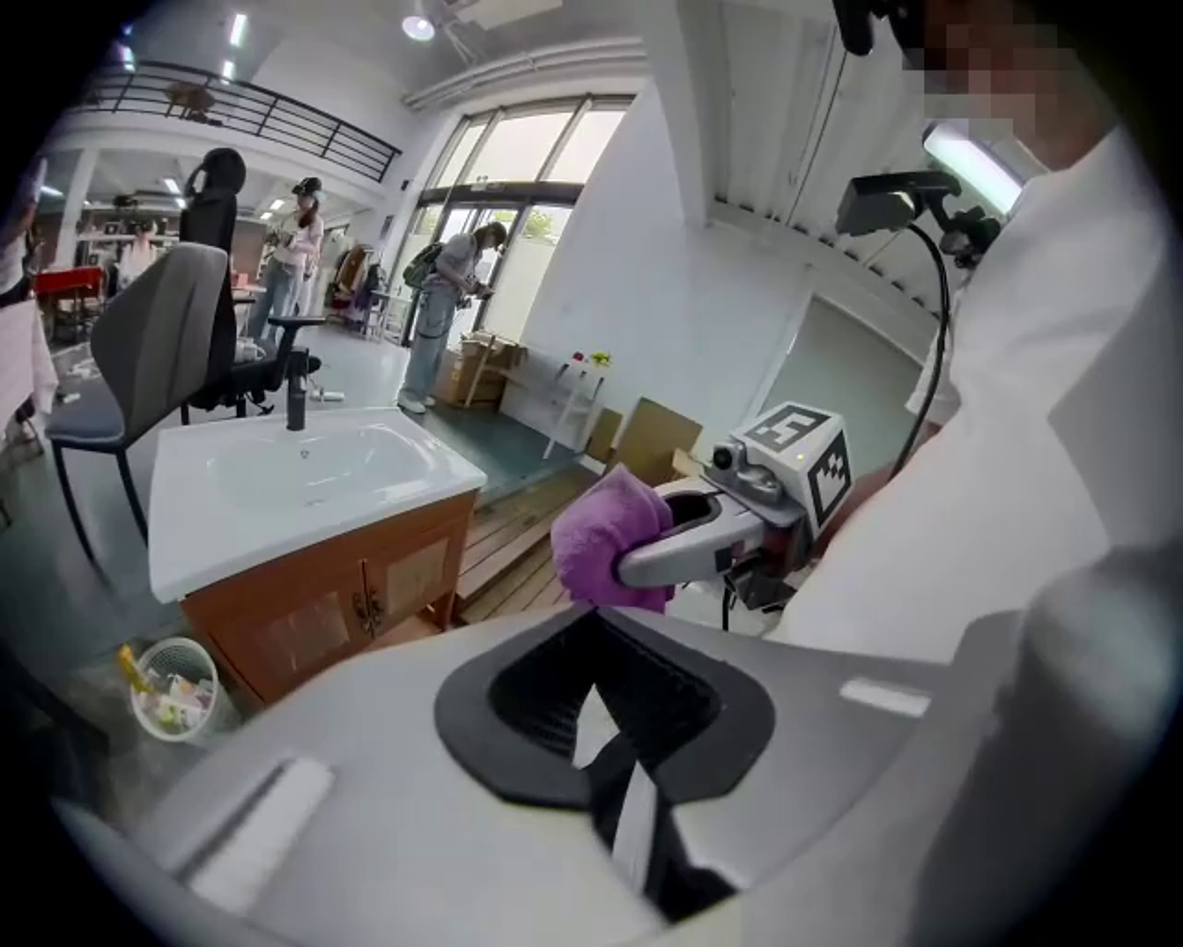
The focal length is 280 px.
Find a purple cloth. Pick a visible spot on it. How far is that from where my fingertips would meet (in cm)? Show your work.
Where the fingertips would meet: pixel (608, 596), depth ≈ 11.0 cm
Purple cloth: pixel (618, 515), depth ≈ 18.7 cm
Forward = object depth − fingertip depth = 18.7 − 11.0 = 7.7 cm
Right of the fingertips ≈ 1.1 cm
Down from the fingertips ≈ -2.2 cm
Straight-line distance = √(forward² + right² + down²) = √(7.7² + 1.1² + (-2.2)²) = 8.1 cm
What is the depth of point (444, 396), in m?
2.422
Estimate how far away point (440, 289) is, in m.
1.805
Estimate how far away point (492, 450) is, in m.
1.953
